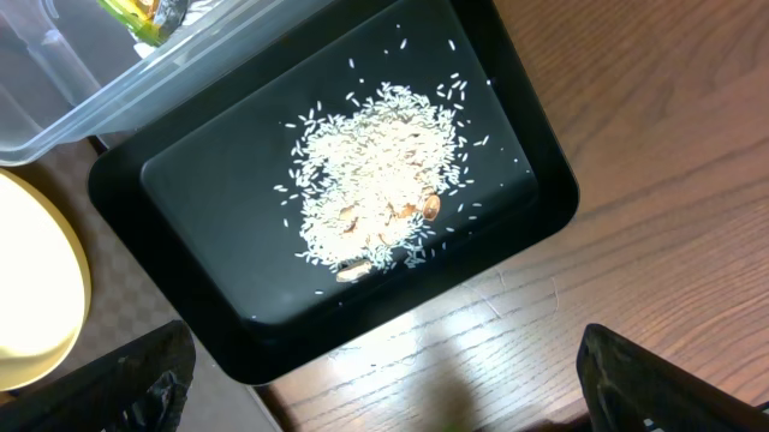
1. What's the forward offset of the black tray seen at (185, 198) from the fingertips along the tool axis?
7.4 in
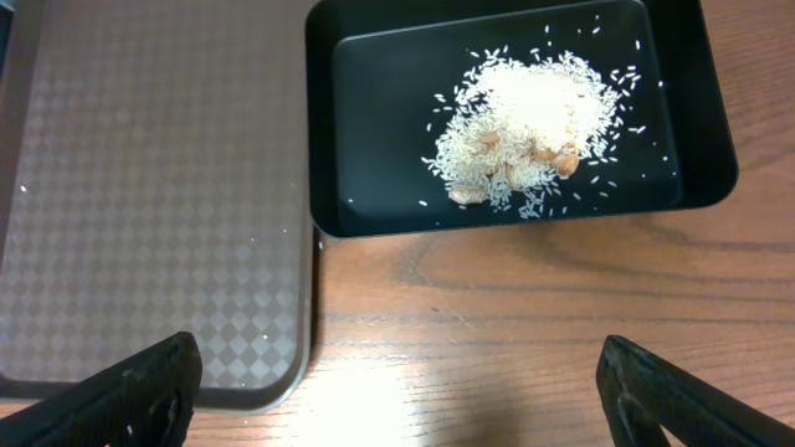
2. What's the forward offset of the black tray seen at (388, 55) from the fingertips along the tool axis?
11.1 in
